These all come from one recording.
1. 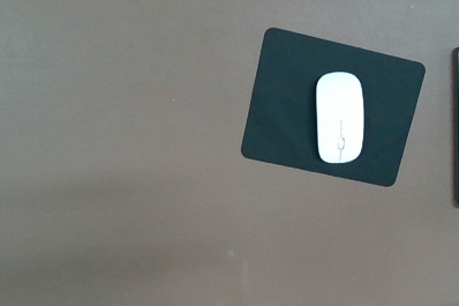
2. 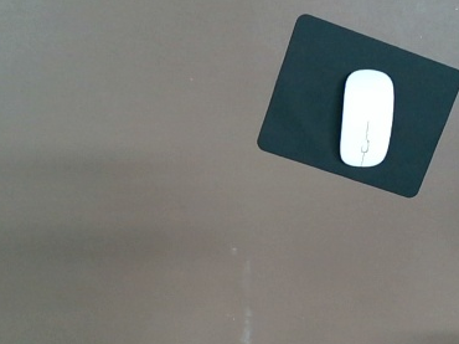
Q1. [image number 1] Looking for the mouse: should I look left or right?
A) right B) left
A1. A

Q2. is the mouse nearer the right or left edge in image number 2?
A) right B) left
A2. A

